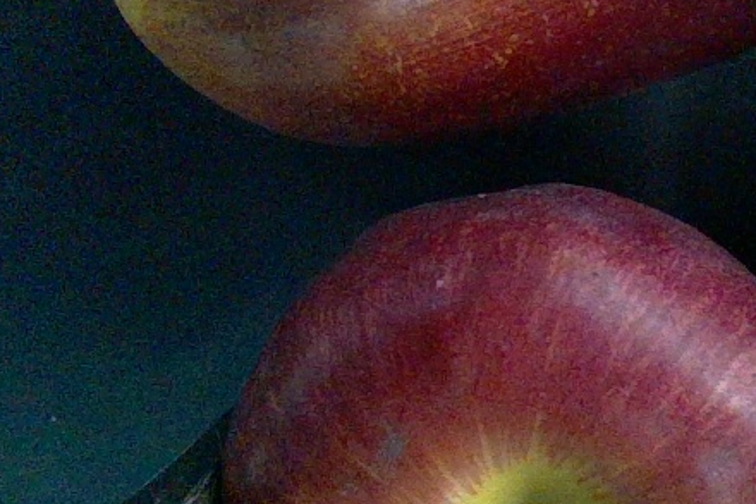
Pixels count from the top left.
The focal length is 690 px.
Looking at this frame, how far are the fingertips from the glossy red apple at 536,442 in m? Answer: ~0.038 m
